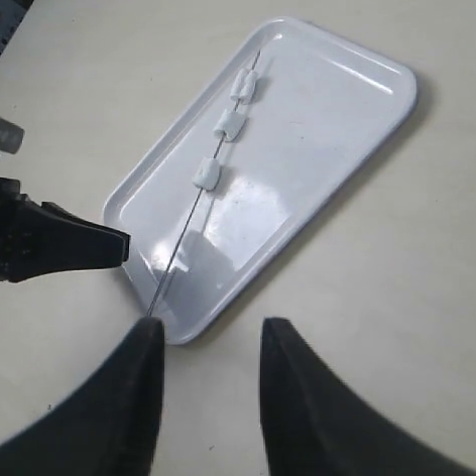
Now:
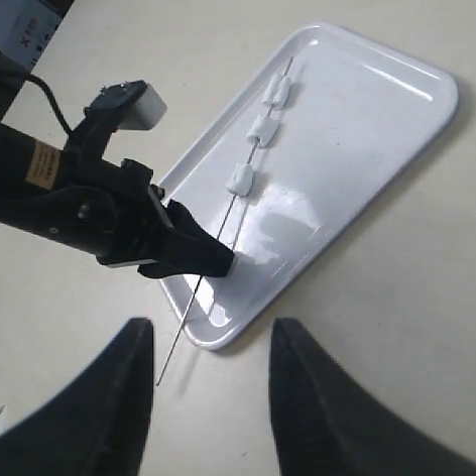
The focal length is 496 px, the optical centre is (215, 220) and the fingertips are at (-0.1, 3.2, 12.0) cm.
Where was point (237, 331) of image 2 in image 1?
[203, 326]
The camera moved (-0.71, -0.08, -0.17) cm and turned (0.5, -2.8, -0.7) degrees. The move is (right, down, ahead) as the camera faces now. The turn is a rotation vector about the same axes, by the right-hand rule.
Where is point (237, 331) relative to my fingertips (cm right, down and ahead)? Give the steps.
Same point in image 1: (203, 326)
Lens distortion: small, but there's too little parallax to triangulate reliably
Estimated depth: about 34.7 cm
Right of the camera = (x - centre x) * depth / focal length = (237 - 215) * 34.7 / 496 = 1.5 cm
Down from the camera = (y - centre y) * depth / focal length = (331 - 220) * 34.7 / 496 = 7.8 cm
From the fingertips = (right, down, depth) - fingertips = (1.5, 7.8, 34.7) - (-0.1, 3.2, 12.0) = (1.6, 4.6, 22.7) cm
Would closing now pinch that exact spot? no
